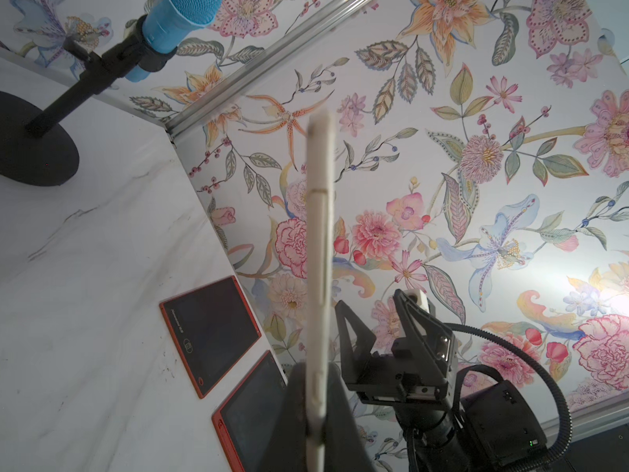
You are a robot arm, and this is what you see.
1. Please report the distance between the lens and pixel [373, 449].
Its depth is about 69.1 centimeters.
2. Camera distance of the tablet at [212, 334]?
Around 46.4 centimeters.
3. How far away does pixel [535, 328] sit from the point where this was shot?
Depth: 60.7 centimeters.
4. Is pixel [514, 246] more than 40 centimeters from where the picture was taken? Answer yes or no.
yes
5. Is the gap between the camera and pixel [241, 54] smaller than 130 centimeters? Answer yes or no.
yes
